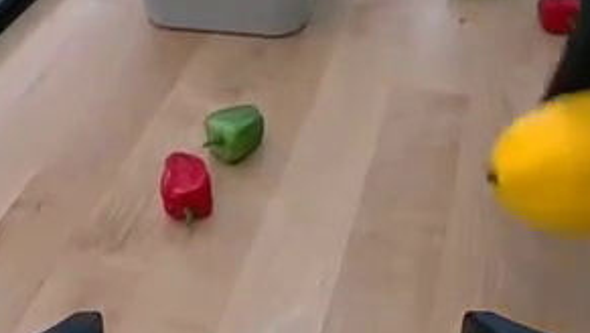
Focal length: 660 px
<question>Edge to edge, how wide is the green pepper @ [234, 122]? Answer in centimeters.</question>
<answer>3.3 cm</answer>
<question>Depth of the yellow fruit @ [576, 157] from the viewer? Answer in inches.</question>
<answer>9.2 in</answer>
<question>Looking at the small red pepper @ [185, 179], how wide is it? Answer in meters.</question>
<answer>0.027 m</answer>
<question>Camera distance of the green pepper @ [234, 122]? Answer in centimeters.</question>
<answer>38.1 cm</answer>
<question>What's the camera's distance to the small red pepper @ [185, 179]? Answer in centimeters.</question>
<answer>35.1 cm</answer>
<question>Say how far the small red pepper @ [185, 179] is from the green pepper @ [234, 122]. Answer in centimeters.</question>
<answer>5.3 cm</answer>
